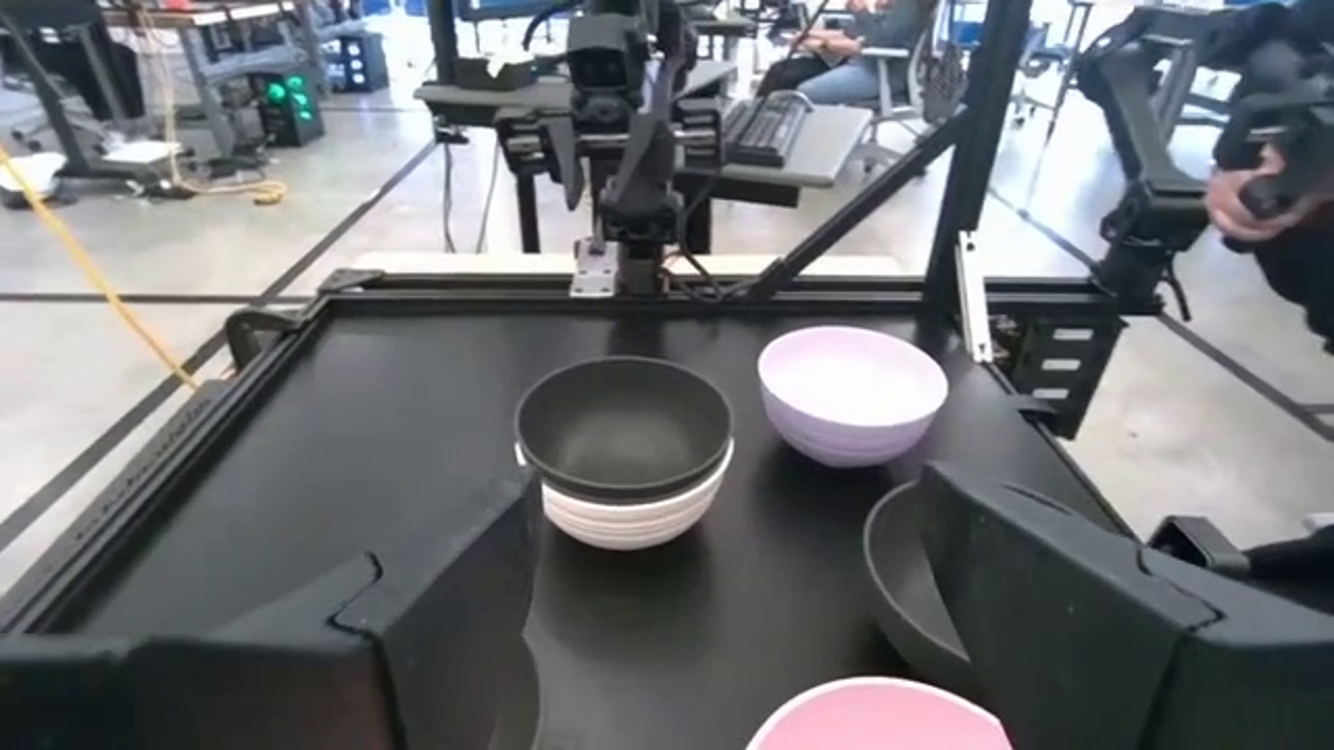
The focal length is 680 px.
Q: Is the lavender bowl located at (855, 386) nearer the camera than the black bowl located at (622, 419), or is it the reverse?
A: The black bowl is closest.
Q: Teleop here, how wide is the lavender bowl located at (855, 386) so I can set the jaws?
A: Around 0.145 metres, I'd say.
